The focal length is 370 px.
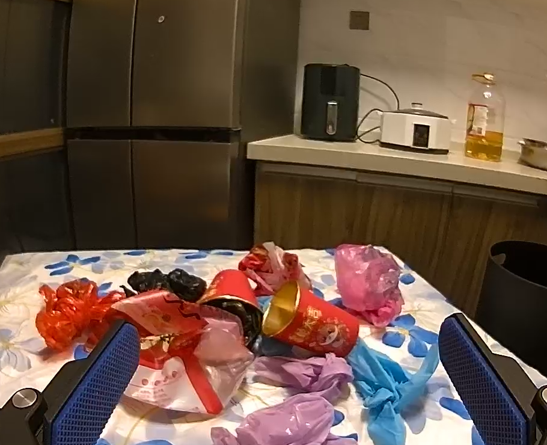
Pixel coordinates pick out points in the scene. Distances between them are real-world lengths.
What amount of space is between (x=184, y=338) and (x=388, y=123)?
118.3 centimetres

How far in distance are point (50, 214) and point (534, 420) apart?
156.2cm

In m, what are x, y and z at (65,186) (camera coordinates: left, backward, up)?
(0.864, -1.340, 0.148)

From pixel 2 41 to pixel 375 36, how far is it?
150.7 centimetres

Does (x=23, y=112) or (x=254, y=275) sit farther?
(x=23, y=112)

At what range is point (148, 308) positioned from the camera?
0.307 meters

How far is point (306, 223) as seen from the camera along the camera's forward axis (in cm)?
116.2

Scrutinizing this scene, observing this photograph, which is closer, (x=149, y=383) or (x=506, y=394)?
(x=506, y=394)

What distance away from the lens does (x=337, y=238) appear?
114.3 cm

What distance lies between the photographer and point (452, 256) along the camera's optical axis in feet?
3.421

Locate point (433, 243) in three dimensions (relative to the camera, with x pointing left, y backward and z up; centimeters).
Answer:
(-48.9, -105.2, -6.4)

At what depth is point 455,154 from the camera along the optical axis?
1216mm

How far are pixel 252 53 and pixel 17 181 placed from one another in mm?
950

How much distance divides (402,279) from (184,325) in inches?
16.83

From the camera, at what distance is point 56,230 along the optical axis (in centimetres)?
132.8

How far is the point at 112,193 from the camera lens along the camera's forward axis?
1.203 meters

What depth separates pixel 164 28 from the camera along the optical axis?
975 mm

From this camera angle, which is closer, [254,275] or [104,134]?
[254,275]

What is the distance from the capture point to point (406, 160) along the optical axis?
39.48 inches

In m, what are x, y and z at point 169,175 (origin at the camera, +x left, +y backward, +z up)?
(0.326, -1.108, 0.147)

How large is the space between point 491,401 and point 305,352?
296 mm

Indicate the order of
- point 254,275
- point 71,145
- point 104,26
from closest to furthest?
1. point 254,275
2. point 104,26
3. point 71,145

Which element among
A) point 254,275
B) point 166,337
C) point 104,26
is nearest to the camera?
point 166,337
